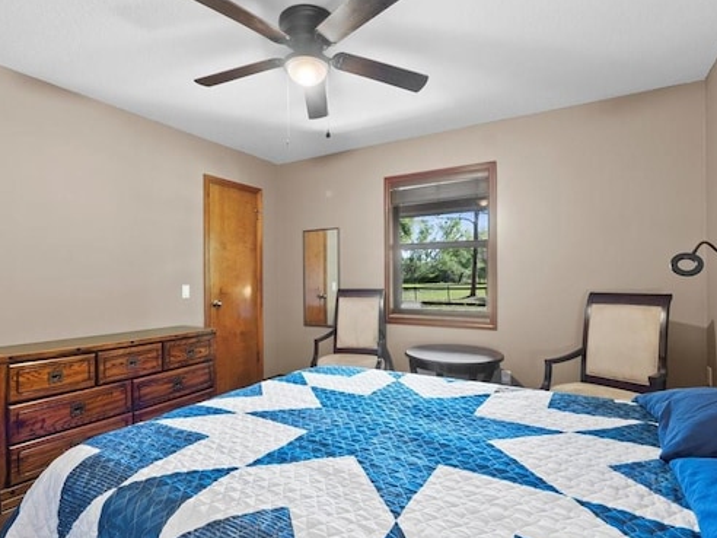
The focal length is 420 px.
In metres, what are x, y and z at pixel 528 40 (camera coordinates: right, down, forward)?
(0.96, -1.29, 2.43)

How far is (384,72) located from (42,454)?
9.31 ft

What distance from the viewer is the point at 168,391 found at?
9.86 feet

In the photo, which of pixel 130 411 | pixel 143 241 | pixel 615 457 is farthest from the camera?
pixel 143 241

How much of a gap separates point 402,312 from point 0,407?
308cm

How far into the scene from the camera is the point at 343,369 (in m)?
2.35

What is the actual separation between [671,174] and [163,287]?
4007 millimetres

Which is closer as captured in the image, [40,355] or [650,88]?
[40,355]

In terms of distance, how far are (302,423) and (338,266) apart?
9.70ft

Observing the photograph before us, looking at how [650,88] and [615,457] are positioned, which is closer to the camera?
[615,457]

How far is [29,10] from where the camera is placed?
2.09m

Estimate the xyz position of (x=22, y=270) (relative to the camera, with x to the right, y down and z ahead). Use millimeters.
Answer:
(-2193, 13, 2680)

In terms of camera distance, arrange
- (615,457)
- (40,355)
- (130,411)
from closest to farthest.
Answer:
(615,457) → (40,355) → (130,411)

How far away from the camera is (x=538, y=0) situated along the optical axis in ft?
6.86

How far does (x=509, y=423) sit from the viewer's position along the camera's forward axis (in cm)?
153

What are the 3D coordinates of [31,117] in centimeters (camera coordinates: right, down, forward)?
(-217, -100, 275)

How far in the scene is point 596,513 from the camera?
3.03 feet

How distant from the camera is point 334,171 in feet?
14.7

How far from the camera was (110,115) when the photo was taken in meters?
3.20

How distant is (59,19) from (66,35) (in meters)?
0.15

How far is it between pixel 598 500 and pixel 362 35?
7.72 ft

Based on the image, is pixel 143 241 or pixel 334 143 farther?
pixel 334 143

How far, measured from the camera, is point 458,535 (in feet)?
2.78
